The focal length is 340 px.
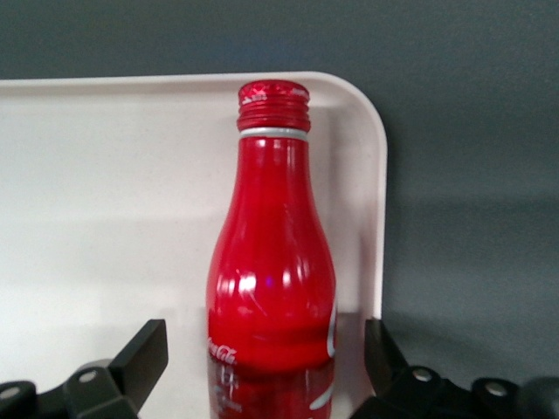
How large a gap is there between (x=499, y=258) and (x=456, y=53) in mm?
94

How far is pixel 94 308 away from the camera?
17.2 centimetres

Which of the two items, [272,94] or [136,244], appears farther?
[136,244]

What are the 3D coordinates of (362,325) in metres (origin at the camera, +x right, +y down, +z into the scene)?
(0.038, 0.054, 0.159)

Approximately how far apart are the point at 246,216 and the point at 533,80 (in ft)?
0.452

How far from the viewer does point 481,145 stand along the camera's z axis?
0.490ft

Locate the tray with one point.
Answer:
(105, 193)

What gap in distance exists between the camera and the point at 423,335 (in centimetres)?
15.6

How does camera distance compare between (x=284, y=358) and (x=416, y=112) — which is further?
(x=416, y=112)

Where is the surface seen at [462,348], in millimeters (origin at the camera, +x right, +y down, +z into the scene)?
(83, 64, 154)

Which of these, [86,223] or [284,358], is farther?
[86,223]

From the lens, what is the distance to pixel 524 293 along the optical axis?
5.88 inches

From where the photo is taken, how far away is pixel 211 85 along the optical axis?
0.157 metres

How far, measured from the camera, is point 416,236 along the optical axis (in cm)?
15.5

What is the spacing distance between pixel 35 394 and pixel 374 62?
0.580 ft

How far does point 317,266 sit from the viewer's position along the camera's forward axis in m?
0.128

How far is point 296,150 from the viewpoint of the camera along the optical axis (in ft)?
0.423

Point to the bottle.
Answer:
(272,262)

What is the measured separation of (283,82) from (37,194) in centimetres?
14.3
